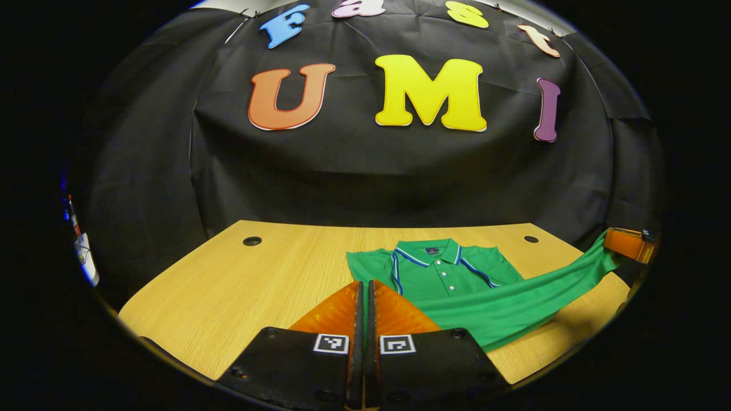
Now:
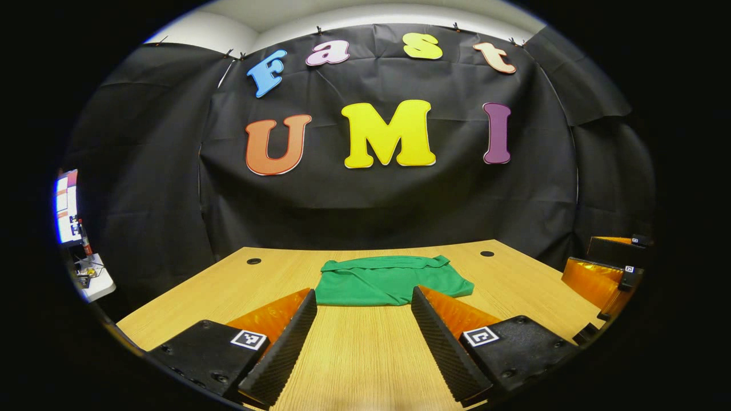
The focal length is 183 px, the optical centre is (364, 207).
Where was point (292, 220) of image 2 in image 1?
[303, 187]
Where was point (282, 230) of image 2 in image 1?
[290, 200]
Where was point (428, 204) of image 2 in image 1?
[471, 177]
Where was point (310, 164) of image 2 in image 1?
[331, 118]
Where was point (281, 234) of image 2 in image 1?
[288, 206]
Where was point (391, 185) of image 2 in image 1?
[430, 150]
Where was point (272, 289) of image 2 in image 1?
[278, 284]
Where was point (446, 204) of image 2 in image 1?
[488, 180]
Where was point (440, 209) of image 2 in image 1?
[481, 185]
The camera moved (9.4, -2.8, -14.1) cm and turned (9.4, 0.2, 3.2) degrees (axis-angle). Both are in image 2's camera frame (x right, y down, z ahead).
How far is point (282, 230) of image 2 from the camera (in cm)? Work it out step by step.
Match in image 1: (290, 200)
Lens distortion: small
Corrected for the turn = (290, 200) rotated by (-9.4, -0.2, -3.2) degrees = (289, 234)
Shift in x = 289 − 282 = 7 px, too small to triangulate
Depth ≈ 69.1 cm
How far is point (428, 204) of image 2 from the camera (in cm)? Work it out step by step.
Match in image 1: (471, 177)
Lens distortion: too large to triangulate
Depth ≈ 66.5 cm
